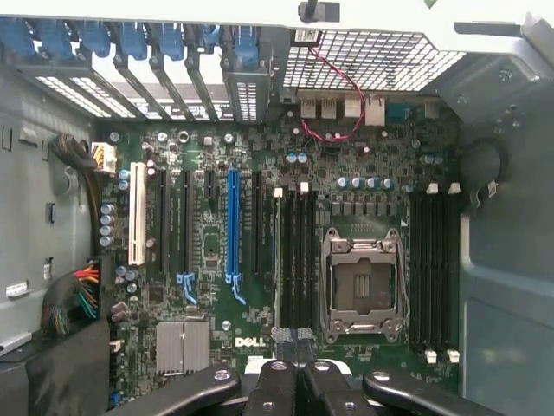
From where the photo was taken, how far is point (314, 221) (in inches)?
11.89

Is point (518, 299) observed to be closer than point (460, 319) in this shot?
Yes

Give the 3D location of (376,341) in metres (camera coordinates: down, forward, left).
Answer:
(0.118, 0.309, -0.092)

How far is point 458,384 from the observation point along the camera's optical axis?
313mm

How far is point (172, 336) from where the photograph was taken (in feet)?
0.953

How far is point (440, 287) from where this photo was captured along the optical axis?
312mm

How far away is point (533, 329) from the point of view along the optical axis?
231 mm

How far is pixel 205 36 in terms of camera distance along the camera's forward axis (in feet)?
0.610

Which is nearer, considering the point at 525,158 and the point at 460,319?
the point at 525,158

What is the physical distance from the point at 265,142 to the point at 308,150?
0.040 metres

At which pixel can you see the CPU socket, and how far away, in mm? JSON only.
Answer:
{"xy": [363, 281], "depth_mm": 307}

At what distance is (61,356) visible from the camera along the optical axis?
0.682 ft

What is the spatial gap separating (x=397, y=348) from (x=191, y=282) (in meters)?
0.196

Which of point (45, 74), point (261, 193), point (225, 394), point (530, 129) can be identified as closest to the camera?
point (225, 394)

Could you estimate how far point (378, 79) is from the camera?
255 mm

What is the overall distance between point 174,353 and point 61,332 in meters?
0.094

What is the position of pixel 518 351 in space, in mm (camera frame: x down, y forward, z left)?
(101, 244, -175)
